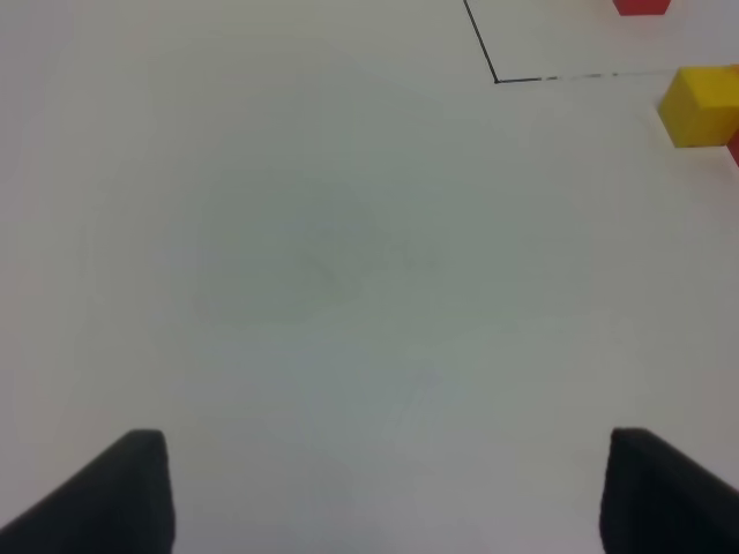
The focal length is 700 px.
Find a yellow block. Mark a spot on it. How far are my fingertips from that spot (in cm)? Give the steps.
Where the fingertips would meet: at (395, 452), depth ~ 12.4 cm
Yellow block: at (699, 109), depth ~ 46.5 cm
Forward = object depth - fingertip depth = 46.5 - 12.4 = 34.1 cm
Right of the fingertips ~ 20.9 cm
Down from the fingertips ~ -14.4 cm
Straight-line distance = sqrt(forward**2 + right**2 + down**2) = sqrt(34.1**2 + 20.9**2 + (-14.4)**2) = 42.5 cm
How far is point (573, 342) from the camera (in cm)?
39.7
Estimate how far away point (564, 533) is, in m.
0.333
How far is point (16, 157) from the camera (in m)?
0.445
